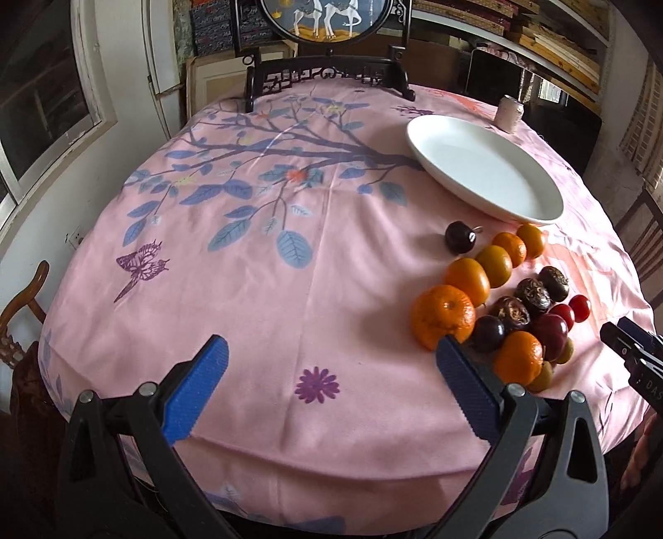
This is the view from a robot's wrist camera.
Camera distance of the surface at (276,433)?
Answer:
Around 12.5 cm.
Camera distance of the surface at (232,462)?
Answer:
Around 11.0 cm.
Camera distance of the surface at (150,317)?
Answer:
Around 16.5 cm.
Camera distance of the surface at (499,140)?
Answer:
Around 34.2 cm.
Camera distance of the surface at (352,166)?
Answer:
Around 29.3 cm.
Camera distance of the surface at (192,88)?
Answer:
Around 103.2 cm.
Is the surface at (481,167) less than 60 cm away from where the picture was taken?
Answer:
yes
